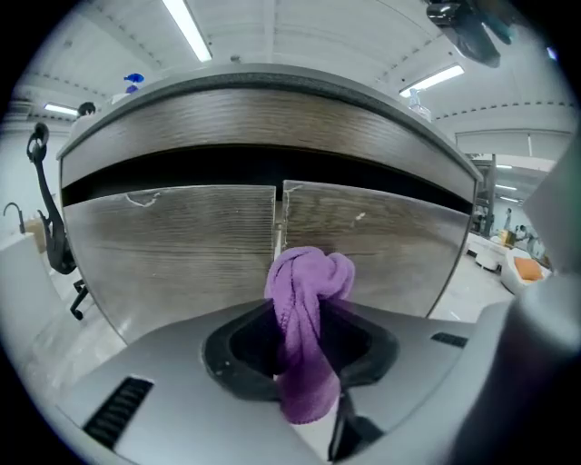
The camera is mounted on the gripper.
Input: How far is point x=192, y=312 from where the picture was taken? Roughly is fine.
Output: 124 millimetres
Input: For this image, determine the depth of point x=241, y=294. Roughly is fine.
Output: 126 millimetres
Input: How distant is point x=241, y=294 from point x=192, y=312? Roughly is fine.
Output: 71 millimetres
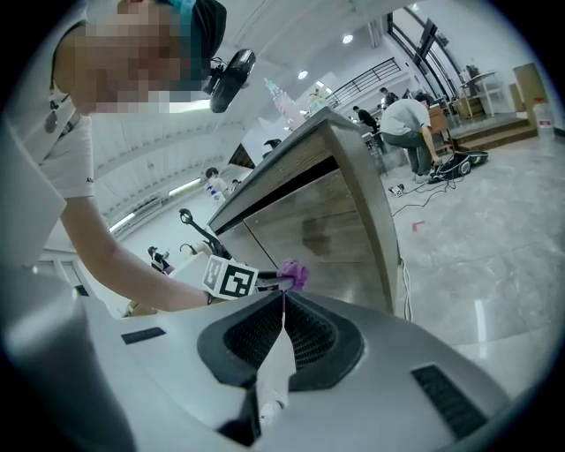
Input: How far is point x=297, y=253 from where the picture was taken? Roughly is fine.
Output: 393 millimetres
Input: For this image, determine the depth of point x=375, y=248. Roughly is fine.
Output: 234 millimetres
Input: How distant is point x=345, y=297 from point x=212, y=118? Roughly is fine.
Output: 3715 millimetres
